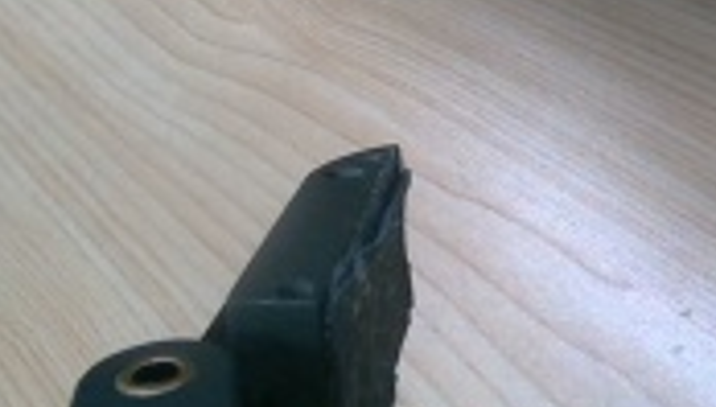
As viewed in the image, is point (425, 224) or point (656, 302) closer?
point (656, 302)

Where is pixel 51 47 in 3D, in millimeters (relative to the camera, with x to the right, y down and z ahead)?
(-101, -53, 324)

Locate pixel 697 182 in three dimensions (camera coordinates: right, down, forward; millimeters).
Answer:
(74, -4, 186)

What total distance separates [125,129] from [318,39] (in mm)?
64

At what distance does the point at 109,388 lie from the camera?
0.072 metres

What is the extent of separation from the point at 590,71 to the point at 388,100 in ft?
0.181

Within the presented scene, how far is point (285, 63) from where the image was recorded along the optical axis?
0.877 ft

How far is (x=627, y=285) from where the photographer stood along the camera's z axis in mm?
182

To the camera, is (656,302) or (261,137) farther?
(261,137)

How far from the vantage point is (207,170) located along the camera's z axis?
0.258 m

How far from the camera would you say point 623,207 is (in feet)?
0.630

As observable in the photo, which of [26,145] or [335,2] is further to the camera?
[26,145]

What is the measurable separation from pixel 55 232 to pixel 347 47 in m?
0.097

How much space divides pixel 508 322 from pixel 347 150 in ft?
0.232

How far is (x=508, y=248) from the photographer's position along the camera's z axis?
0.200 meters

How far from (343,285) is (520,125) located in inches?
5.91

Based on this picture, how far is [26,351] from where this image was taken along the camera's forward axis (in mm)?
251

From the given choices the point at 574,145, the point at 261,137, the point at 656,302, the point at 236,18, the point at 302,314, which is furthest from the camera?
the point at 236,18

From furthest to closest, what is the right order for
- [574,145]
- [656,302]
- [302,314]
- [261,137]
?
[261,137]
[574,145]
[656,302]
[302,314]

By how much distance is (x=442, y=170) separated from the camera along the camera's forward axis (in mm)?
221

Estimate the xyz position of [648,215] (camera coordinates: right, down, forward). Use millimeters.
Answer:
(63, 3, 188)

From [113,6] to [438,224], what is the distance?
16.5 cm

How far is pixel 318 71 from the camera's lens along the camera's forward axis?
0.259 m
